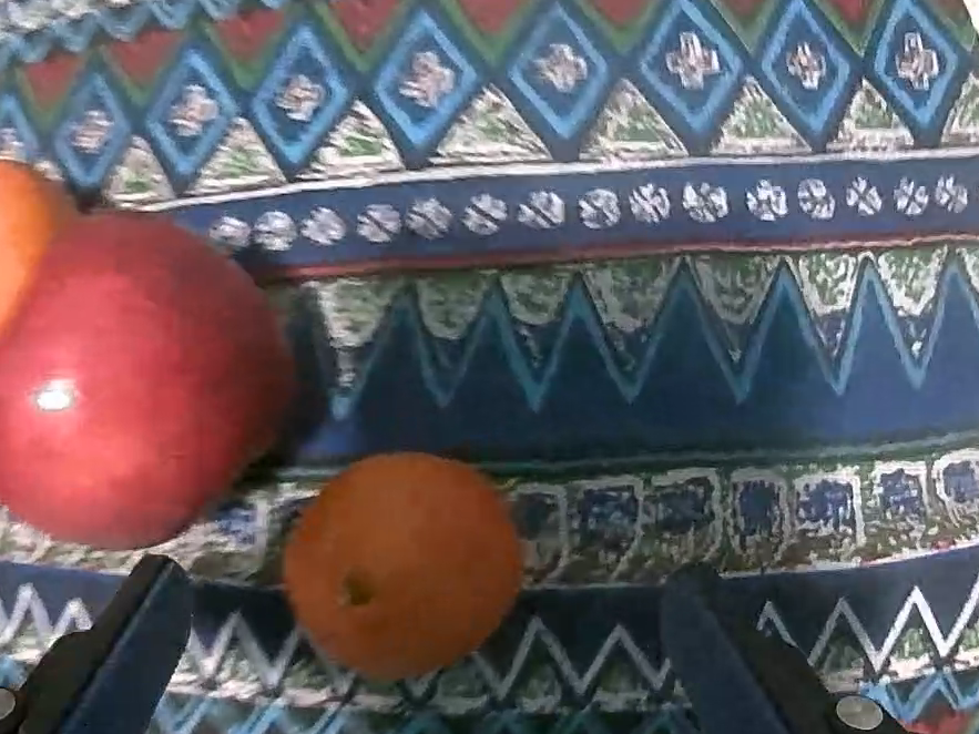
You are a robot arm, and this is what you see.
Query: From the camera's view, does putting your hand on the left side of the orange at x=406, y=554 and pushing move the orange at x=406, y=554 toward the dark red apple at x=134, y=385?
Result: no
Query: If the screen darkens row by row starting at the bottom, which of the orange at x=406, y=554 or the dark red apple at x=134, y=385 goes dark first?
Result: the orange
Query: Turn the image a quarter turn counterclockwise. Which of the orange at x=406, y=554 or the dark red apple at x=134, y=385 would then be further left?
Result: the dark red apple
Query: If you swept your gaze across the photo from one side edge to the other, which edge, right or left, should you start from to reach the dark red apple at x=134, y=385 as late as possible?
Result: right
